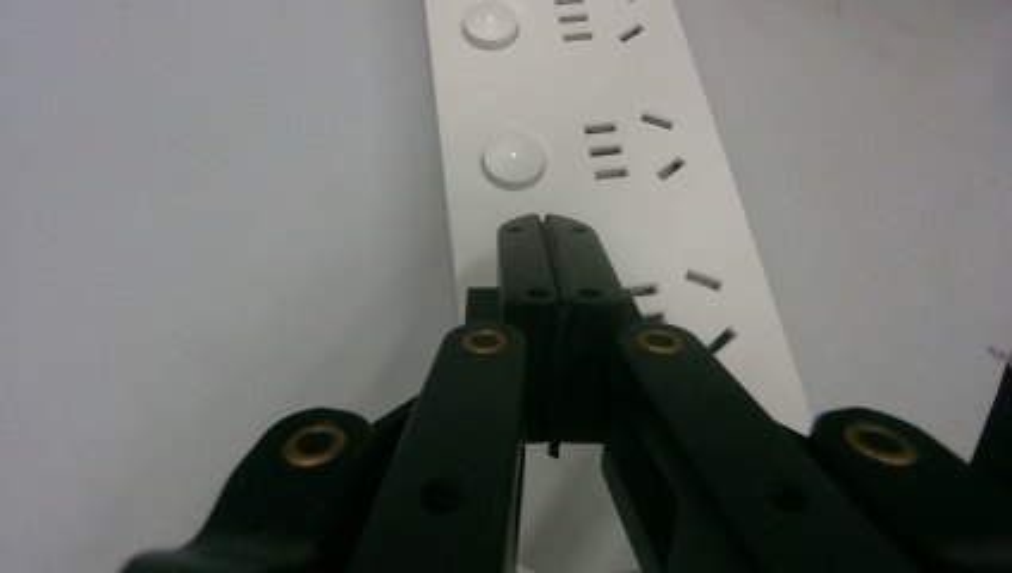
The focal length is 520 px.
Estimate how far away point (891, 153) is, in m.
0.159
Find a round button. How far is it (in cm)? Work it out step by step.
Pixel: (514, 156)
Opposite edges: (483, 159), (545, 159)
Apparent size = 545 − 483 = 62 px
Actual size ≈ 1.4 cm
Distance = focal length × actual size / apparent size = 520 × 1.4 / 62 = 11.7 cm
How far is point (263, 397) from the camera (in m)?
0.132
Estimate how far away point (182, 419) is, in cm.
13.0
